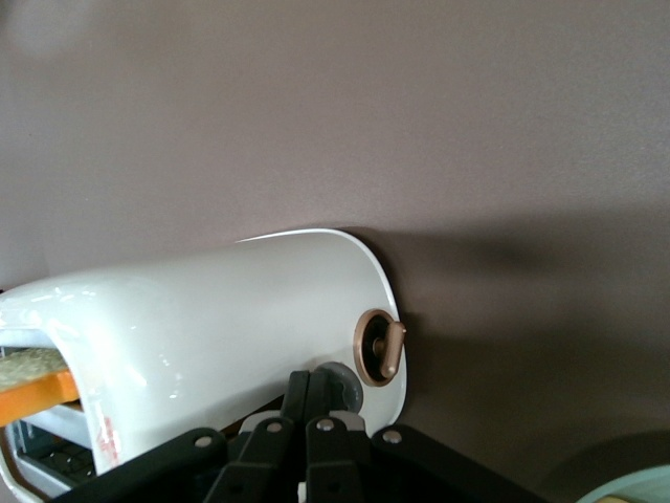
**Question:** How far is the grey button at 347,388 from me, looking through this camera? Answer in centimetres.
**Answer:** The grey button at 347,388 is at a depth of 16.0 centimetres.

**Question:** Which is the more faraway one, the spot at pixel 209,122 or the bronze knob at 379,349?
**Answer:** Of the spot at pixel 209,122 and the bronze knob at 379,349, the one with the larger depth is the spot at pixel 209,122.

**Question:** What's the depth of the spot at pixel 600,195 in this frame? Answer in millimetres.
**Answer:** The camera is separated from the spot at pixel 600,195 by 178 millimetres.

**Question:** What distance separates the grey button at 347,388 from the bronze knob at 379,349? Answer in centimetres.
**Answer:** The bronze knob at 379,349 lies at a distance from the grey button at 347,388 of about 5.0 centimetres.

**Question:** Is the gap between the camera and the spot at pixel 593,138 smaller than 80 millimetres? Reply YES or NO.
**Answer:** NO.

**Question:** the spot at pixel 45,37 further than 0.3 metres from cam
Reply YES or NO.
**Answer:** YES.

